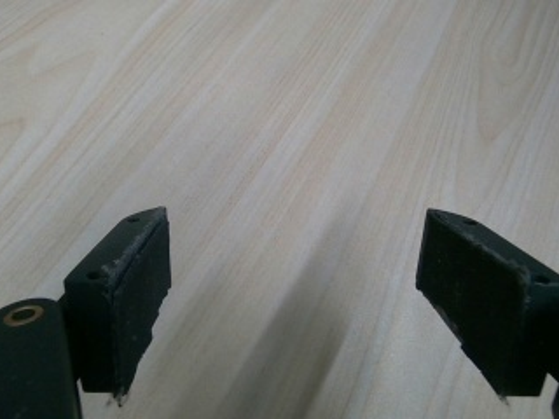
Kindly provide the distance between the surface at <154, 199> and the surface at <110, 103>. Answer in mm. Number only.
47
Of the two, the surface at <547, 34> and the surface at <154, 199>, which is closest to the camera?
surface at <154, 199>
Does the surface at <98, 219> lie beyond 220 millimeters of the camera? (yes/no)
No
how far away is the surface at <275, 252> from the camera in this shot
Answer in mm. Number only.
138
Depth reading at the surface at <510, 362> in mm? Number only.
71
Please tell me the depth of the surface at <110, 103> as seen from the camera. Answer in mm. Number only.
151
